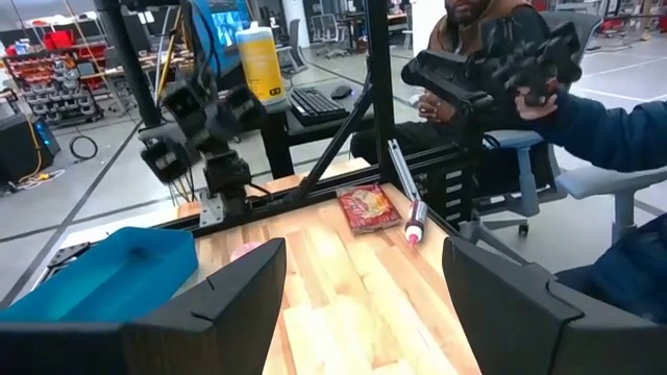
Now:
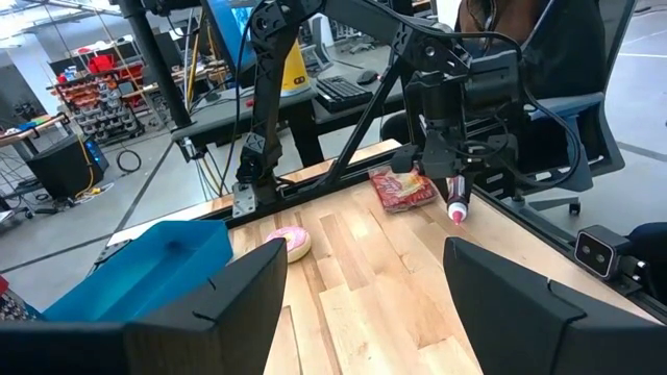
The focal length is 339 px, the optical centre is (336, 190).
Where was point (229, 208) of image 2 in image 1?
[196, 217]
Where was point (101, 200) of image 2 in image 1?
[49, 187]
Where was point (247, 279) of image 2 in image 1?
on the gripper
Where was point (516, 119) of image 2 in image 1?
[475, 148]
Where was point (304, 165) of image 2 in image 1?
[274, 176]
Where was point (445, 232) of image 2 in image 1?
[403, 256]
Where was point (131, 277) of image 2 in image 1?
[89, 284]
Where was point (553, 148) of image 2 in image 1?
[507, 176]
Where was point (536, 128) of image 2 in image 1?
[492, 157]
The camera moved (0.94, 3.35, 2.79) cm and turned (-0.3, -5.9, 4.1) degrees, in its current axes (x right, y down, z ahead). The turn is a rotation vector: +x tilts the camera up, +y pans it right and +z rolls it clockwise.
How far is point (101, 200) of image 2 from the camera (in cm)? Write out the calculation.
Match in image 1: (49, 187)
Lens distortion: small
With the camera's turn undone = (49, 187) rotated by (0.3, 5.9, -4.1) degrees = (105, 203)
Shift in x = 105 - 101 = 4 px, too small to triangulate
Depth ~ 361.5 cm
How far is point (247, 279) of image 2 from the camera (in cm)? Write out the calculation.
Match in image 1: it moves with the camera, so can't triangulate
Depth ~ 7.4 cm
